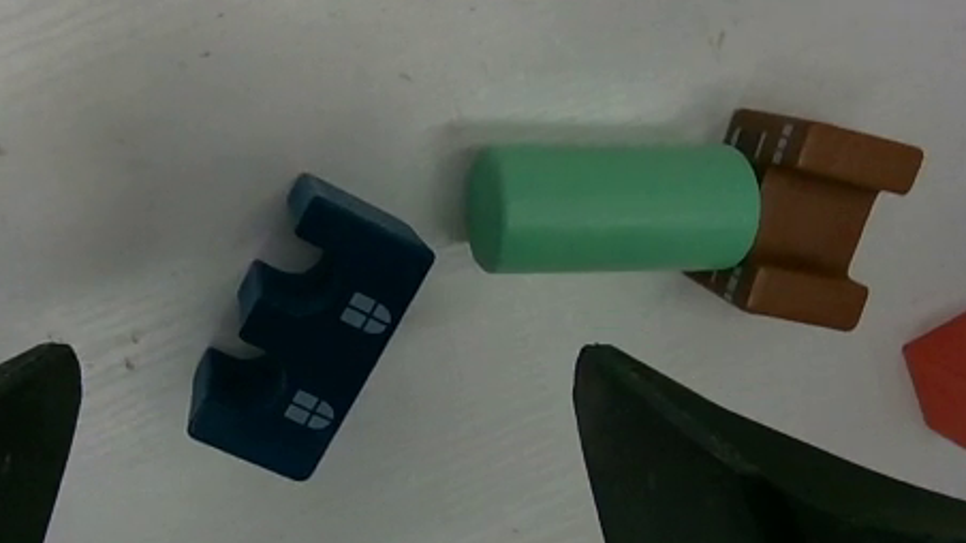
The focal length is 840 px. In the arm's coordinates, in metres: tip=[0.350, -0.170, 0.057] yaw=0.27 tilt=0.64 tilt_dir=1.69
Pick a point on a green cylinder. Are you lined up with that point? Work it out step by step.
Green cylinder: at (552, 210)
Where the gripper would land if lowered straight down: (308, 351)
Offset right in the picture ≈ 0.053 m
Offset up in the picture ≈ 0.030 m
Picture right, in the arm's axes = (cos(yaw), sin(yaw)) = (cos(0.27), sin(0.27)) = (0.964, 0.267)
Picture up, in the arm's axes = (-sin(yaw), cos(yaw)) = (-0.267, 0.964)
Move = offset right * picture right + offset up * picture up = 0.053 * (0.964, 0.267) + 0.030 * (-0.267, 0.964) = (0.043, 0.043) m
New position = tip + move = (0.350, -0.170) + (0.043, 0.043) = (0.393, -0.127) m
Length of the move = sqrt(0.043^2 + 0.043^2) = 0.061 m
Lined up (within 0.02 m)? 0.061 >= 0.02, so no
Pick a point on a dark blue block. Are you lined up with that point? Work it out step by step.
Dark blue block: at (272, 409)
Where the gripper would land if lowered straight down: (308, 351)
Offset right in the picture ≈ -0.008 m
Offset up in the picture ≈ -0.012 m
Picture right, in the arm's axes = (cos(yaw), sin(yaw)) = (cos(0.27), sin(0.27)) = (0.964, 0.267)
Picture up, in the arm's axes = (-sin(yaw), cos(yaw)) = (-0.267, 0.964)
Move = offset right * picture right + offset up * picture up = -0.008 * (0.964, 0.267) + (-0.012) * (-0.267, 0.964) = (-0.005, -0.014) m
New position = tip + move = (0.350, -0.170) + (-0.005, -0.014) = (0.345, -0.184) m
Length of the move = sqrt((-0.005)^2 + (-0.014)^2) = 0.015 m
Lined up (within 0.02 m)? 0.015 < 0.02, so yes
